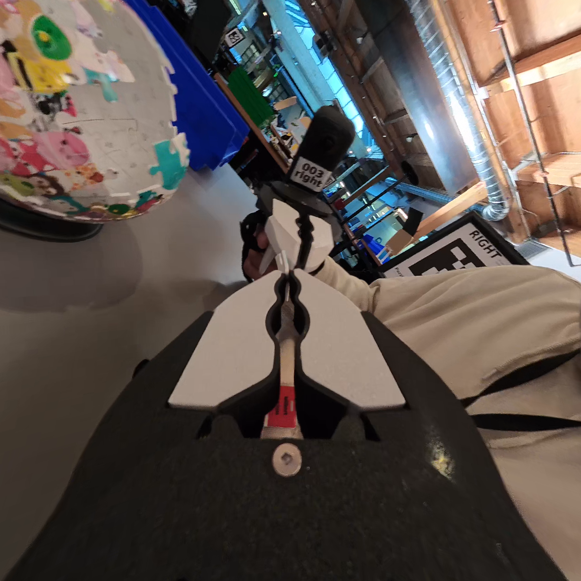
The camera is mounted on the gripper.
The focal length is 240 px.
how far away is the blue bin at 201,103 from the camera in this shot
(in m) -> 0.364 m, roughly.
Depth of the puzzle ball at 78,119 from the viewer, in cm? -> Its depth is about 10.5 cm.
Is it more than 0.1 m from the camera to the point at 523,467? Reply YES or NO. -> YES.
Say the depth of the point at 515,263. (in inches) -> The point at 515,263 sits about 23.6 in away.
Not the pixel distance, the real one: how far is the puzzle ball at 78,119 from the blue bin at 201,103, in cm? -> Around 33.3 cm, point to point.
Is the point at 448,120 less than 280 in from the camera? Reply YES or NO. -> YES.
